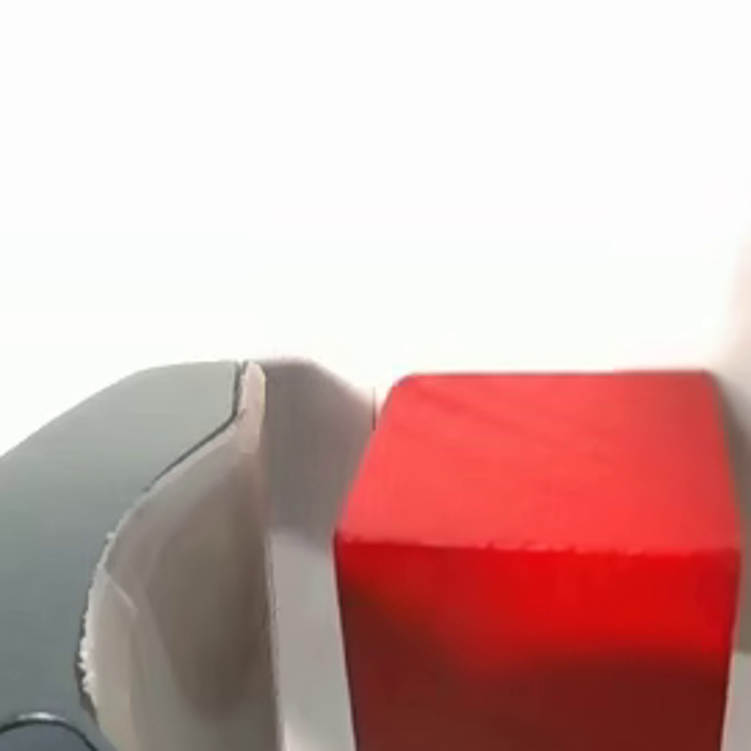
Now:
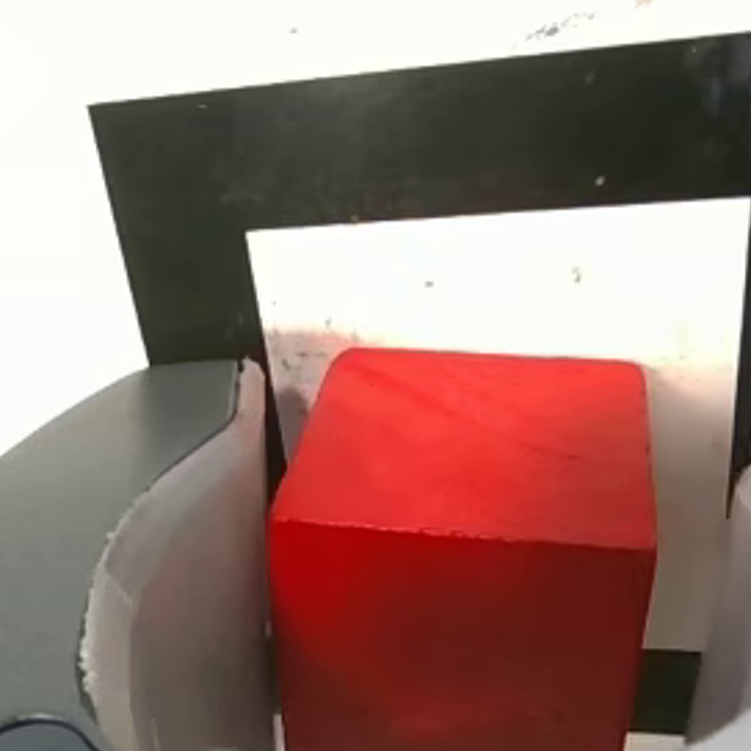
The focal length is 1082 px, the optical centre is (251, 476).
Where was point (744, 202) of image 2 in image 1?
out of view
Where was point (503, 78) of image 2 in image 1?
out of view
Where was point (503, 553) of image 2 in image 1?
moved
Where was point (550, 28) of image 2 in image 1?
out of view
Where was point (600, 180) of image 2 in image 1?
out of view
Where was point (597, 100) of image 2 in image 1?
out of view
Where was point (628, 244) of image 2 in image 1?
out of view
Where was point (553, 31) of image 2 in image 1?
out of view
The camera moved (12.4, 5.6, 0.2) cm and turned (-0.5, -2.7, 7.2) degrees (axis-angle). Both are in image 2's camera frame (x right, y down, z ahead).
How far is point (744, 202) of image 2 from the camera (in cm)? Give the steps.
Match in image 1: out of view, so can't triangulate
Depth: about 12.4 cm
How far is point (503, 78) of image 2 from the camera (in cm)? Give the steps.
Match in image 1: out of view, so can't triangulate
Depth: about 12.3 cm
